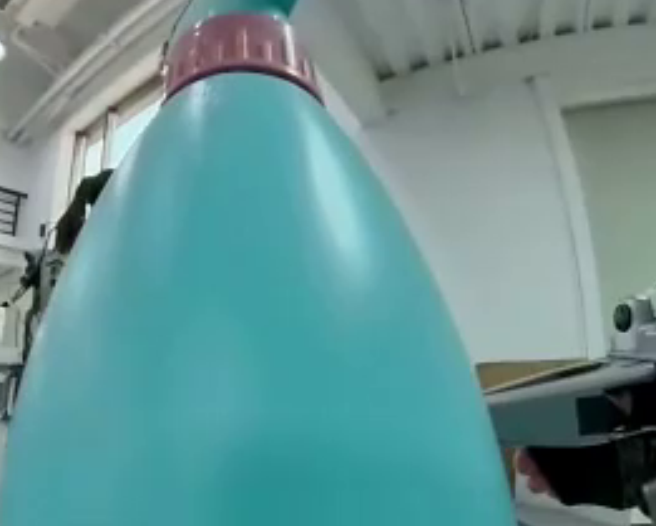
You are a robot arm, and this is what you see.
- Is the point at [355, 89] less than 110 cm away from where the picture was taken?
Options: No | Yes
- No
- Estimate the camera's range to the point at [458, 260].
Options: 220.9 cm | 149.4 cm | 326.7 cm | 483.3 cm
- 220.9 cm
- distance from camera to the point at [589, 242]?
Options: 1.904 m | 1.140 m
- 1.904 m
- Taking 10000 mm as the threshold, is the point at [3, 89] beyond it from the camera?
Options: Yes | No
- No
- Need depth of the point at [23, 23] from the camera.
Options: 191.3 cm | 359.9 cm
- 359.9 cm
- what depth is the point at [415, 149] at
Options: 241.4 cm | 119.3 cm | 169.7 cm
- 241.4 cm
